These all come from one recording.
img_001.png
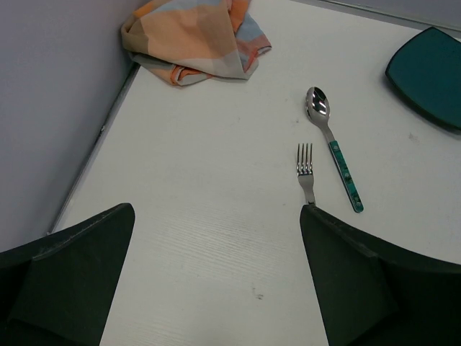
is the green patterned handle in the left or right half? Right
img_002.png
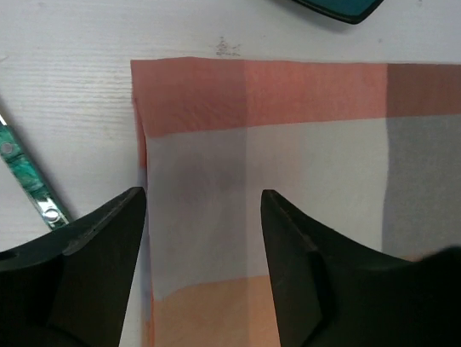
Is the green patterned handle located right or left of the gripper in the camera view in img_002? Left
